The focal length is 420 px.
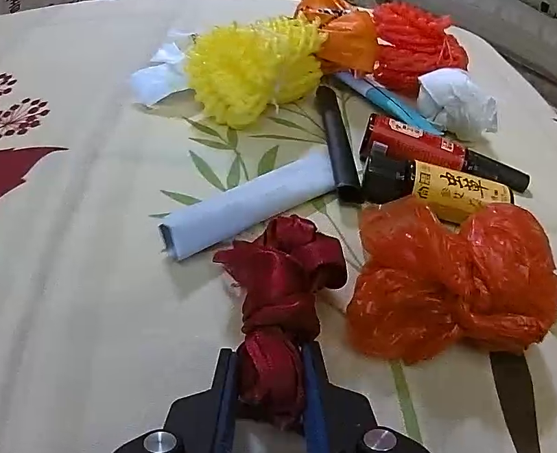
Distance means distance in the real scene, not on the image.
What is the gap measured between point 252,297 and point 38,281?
0.085 m

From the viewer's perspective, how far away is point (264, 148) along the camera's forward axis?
0.676 ft

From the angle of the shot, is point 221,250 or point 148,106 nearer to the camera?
point 221,250

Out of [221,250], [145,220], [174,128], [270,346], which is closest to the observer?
[270,346]

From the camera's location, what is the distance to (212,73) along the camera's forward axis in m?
0.203

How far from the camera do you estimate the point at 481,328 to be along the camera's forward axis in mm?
123

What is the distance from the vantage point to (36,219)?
160 mm

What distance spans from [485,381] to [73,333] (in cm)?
14.8

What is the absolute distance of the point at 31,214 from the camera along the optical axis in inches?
6.39

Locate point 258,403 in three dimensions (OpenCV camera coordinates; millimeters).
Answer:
(-5, 47, 107)

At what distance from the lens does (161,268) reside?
0.498 ft

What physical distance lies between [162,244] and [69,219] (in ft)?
0.144

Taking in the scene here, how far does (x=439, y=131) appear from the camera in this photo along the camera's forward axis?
230 millimetres

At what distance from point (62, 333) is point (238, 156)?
11.4 cm

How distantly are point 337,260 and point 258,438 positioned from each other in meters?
0.061

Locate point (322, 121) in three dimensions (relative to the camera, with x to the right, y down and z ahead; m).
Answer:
(0.024, -0.056, 0.220)

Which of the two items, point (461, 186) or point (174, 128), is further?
point (174, 128)

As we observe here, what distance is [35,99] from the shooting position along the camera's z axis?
226mm

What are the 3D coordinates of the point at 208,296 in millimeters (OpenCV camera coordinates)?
(-25, 25, 146)

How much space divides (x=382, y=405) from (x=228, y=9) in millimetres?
354

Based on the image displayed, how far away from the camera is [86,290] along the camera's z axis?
0.462 ft

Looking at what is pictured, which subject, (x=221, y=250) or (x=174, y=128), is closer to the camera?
(x=221, y=250)

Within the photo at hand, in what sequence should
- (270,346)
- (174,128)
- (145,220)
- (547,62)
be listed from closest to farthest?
1. (270,346)
2. (145,220)
3. (174,128)
4. (547,62)
